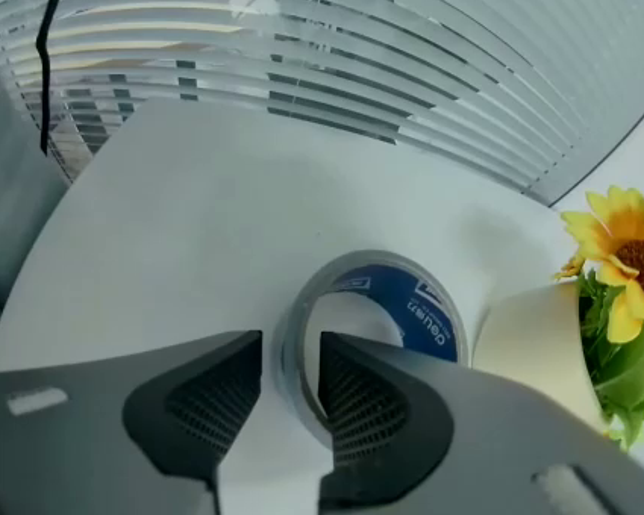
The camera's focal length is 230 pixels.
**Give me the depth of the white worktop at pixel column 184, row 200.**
14.5 cm

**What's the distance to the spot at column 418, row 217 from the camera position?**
21.2 cm

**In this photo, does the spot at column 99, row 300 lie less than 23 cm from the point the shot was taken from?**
yep

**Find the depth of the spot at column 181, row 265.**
13.0 cm

